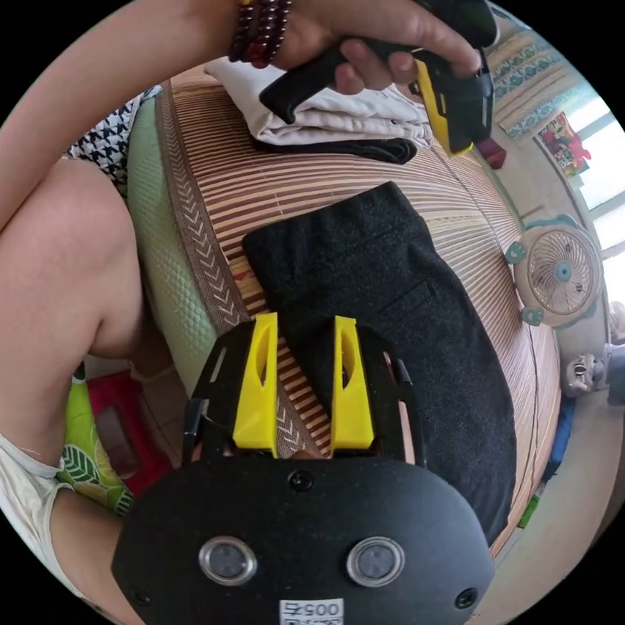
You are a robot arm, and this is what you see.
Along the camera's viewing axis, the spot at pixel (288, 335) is 18.5 cm out.
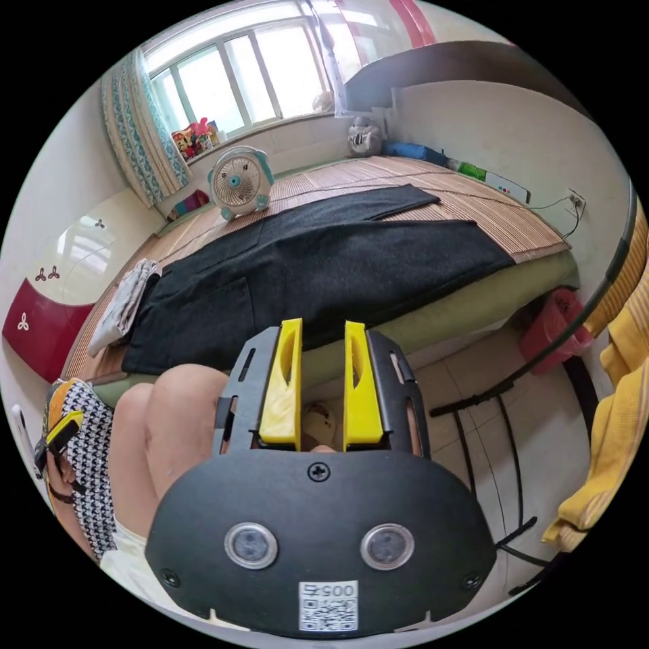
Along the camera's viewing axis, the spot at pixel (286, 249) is 40.2 cm out.
